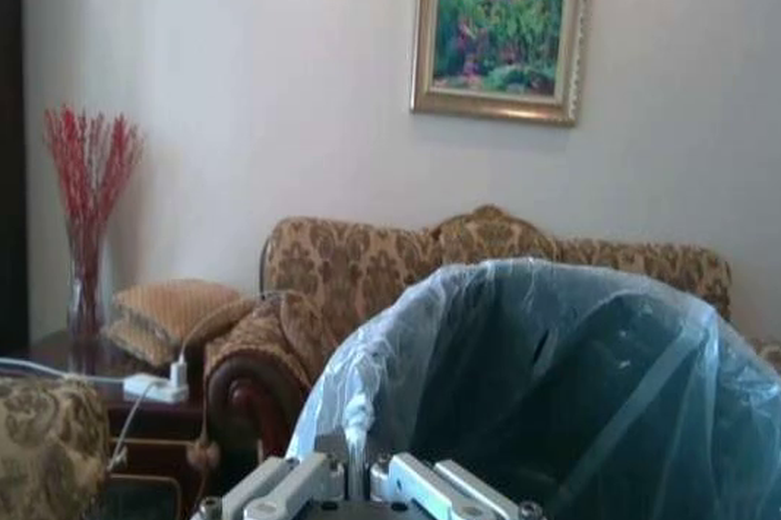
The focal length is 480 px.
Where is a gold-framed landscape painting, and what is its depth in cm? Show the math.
Pixel: (503, 0)
Opposite edges: (418, 16), (586, 31)
Size in the image = √((586 - 418)² + (31 - 16)²) = 169 px
Actual size ≈ 82.2 cm
Distance from the camera = focal length × actual size / size in the image = 480 × 82.2 / 169 = 233.5 cm
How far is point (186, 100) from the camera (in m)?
2.254
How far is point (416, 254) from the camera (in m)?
2.071
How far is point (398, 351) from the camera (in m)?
0.238
